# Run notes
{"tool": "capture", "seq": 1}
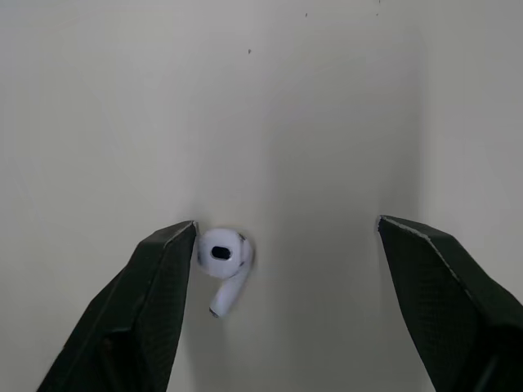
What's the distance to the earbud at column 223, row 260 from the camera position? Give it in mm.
Close to 98 mm.
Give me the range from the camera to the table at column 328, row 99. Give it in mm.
I'd say 96 mm.
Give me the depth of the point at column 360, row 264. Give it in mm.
The depth is 103 mm.
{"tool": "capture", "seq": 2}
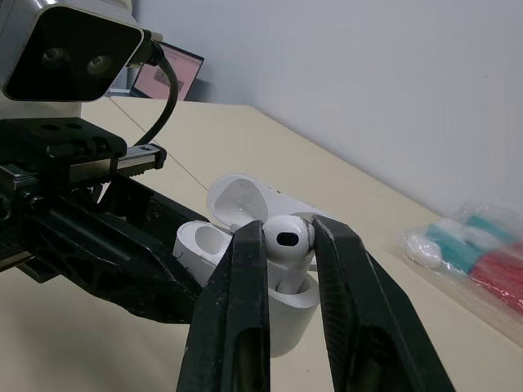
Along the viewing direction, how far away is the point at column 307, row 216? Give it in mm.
I'd say 113 mm.
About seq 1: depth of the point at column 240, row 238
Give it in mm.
Somewhere near 99 mm.
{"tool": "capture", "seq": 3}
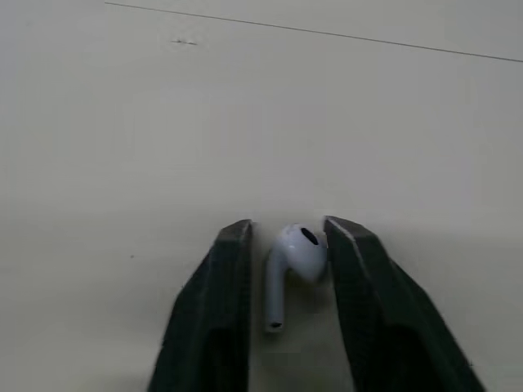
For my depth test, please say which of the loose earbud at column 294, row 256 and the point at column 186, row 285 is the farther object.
That would be the loose earbud at column 294, row 256.
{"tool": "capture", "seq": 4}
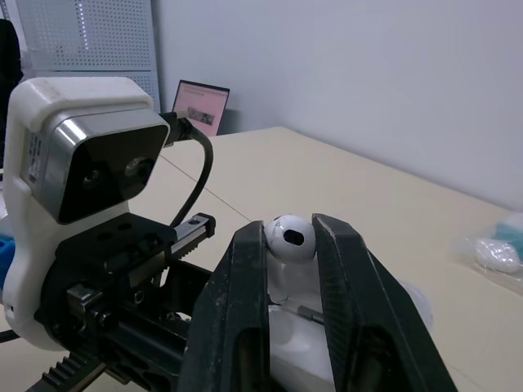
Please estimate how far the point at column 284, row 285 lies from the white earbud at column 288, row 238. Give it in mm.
It comes to 15 mm.
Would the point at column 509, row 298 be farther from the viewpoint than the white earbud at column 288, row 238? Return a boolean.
True
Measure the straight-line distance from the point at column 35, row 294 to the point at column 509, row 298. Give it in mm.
They're about 420 mm apart.
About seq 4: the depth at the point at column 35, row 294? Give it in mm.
That's 119 mm.
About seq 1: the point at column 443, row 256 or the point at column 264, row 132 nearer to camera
Going with the point at column 443, row 256.
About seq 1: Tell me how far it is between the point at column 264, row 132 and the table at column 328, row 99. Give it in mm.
approx 22 mm
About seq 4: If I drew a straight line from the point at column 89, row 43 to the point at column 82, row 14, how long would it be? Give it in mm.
It comes to 90 mm.
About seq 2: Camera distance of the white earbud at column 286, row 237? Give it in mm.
Its depth is about 93 mm.
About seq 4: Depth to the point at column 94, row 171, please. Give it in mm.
Roughly 105 mm.
